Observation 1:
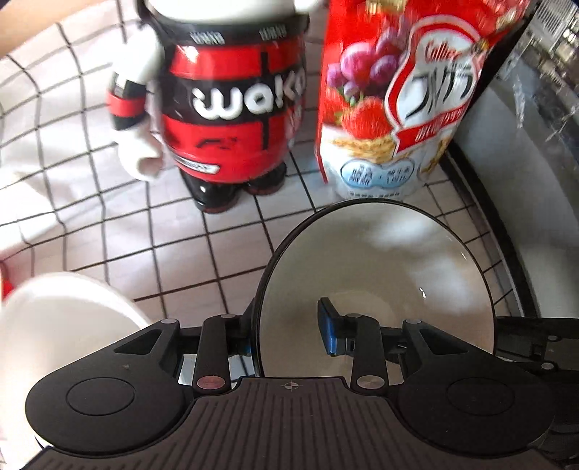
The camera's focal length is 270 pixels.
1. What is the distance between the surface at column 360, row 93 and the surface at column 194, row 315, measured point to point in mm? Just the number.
188
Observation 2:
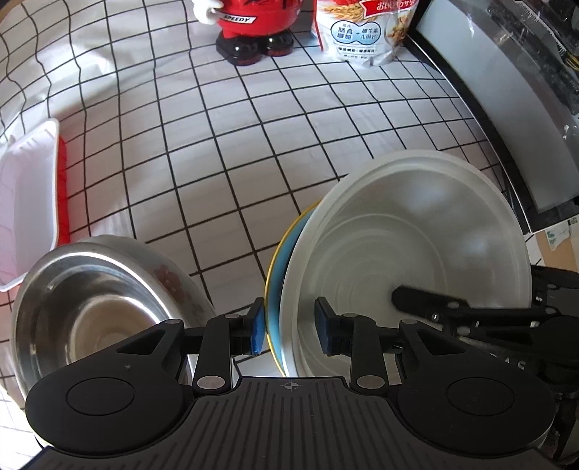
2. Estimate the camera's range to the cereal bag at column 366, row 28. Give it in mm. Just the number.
229
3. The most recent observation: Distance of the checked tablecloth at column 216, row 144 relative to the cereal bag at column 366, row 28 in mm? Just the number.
215
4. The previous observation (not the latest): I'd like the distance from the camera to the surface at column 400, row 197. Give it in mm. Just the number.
230
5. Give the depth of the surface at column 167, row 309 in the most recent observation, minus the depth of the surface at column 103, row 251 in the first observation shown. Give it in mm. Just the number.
-55
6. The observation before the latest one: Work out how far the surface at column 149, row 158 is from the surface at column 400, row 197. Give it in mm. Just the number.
204
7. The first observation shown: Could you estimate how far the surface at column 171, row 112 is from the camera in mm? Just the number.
124
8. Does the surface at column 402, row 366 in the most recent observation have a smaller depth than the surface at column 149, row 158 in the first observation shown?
yes
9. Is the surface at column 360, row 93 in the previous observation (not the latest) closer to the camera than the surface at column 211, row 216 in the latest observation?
yes
